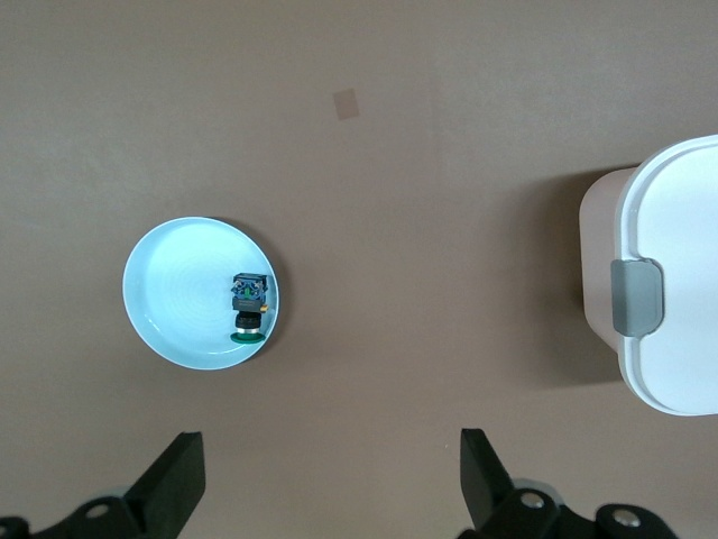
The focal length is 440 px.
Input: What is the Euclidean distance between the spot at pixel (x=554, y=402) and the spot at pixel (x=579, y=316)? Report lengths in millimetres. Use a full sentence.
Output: The vector from the spot at pixel (x=554, y=402) to the spot at pixel (x=579, y=316) has a length of 114 millimeters.
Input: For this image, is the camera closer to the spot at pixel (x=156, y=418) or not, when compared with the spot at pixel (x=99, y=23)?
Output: No.
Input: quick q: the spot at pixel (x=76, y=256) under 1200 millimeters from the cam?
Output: Yes.
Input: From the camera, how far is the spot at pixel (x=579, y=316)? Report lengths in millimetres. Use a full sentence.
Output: From the lens, the spot at pixel (x=579, y=316) is about 516 millimeters away.
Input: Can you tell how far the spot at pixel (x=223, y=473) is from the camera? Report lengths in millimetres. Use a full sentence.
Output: From the lens, the spot at pixel (x=223, y=473) is about 578 millimeters away.
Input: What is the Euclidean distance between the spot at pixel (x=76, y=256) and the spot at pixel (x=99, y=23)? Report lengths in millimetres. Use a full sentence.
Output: From the spot at pixel (x=76, y=256) to the spot at pixel (x=99, y=23) it is 266 millimeters.
